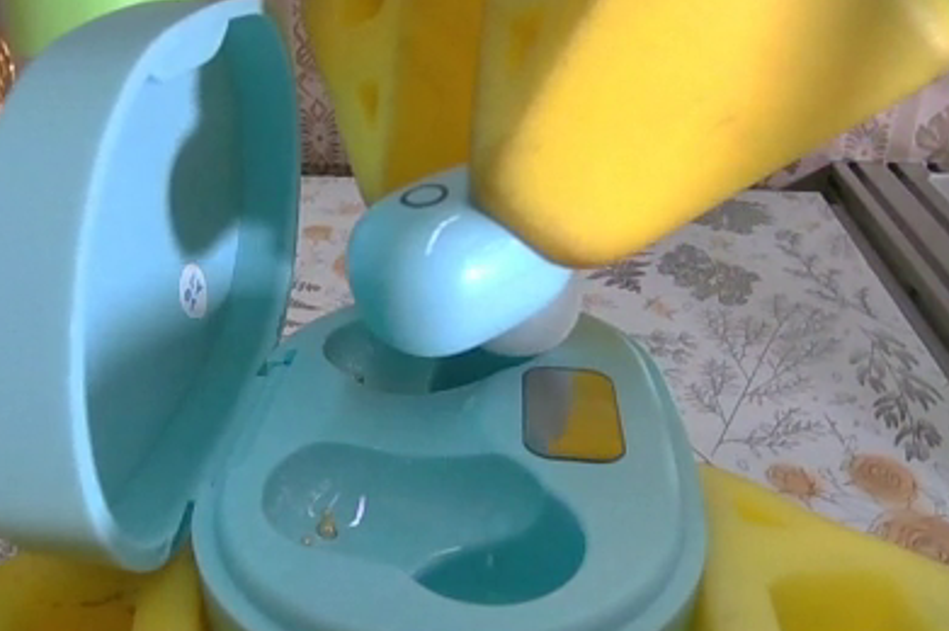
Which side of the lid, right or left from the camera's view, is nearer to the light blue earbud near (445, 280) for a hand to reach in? right
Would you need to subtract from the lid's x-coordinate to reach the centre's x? no
